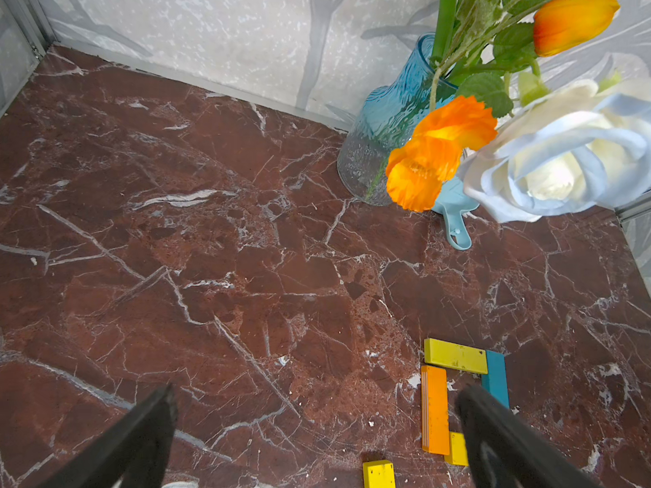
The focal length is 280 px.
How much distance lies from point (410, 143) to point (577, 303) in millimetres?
561

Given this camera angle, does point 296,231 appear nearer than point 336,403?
No

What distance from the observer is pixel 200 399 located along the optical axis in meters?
0.289

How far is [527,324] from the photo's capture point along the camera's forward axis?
0.465 meters

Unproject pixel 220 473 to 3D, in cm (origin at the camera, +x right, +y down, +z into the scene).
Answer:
(-10.2, 20.8, 27.3)

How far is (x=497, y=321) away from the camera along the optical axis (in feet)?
1.472

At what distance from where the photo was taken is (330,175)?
45.1 cm

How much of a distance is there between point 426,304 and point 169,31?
0.530 m

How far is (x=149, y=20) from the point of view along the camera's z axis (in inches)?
15.35

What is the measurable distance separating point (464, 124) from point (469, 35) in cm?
14.5

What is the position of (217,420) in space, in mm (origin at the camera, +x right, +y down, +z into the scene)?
(-111, 169, 288)

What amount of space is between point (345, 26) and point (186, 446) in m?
0.511

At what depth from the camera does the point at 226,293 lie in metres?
0.336

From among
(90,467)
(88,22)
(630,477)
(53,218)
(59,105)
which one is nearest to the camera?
(90,467)

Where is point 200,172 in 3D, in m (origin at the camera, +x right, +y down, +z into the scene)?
(-0.172, -0.091, 0.381)

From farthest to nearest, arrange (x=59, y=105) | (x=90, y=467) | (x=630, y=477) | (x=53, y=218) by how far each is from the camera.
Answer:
(x=630, y=477), (x=59, y=105), (x=53, y=218), (x=90, y=467)

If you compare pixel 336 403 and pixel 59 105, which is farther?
pixel 59 105

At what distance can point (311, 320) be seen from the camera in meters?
0.356

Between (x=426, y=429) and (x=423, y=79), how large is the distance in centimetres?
37.5

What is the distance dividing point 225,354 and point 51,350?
0.160 metres

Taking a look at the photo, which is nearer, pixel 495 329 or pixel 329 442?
pixel 329 442

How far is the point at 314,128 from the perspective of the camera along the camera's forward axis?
0.477m

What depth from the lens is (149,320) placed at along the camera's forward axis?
300 mm
